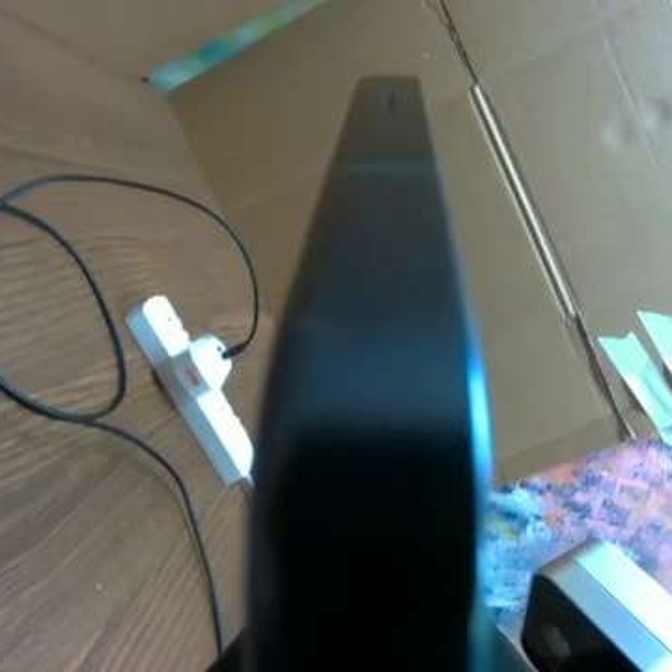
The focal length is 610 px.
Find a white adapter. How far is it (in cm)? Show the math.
Pixel: (191, 366)
Endpoints: (176, 402), (230, 368)
Size in pixels = sqrt((230 - 176)^2 + (402 - 368)^2) = 64 px
True size ≈ 6.2 cm
Distance from the camera = focal length * true size / size in pixels = 610 * 6.2 / 64 = 59.1 cm
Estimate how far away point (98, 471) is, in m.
0.460
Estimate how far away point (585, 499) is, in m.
0.979
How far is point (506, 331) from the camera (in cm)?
94.1
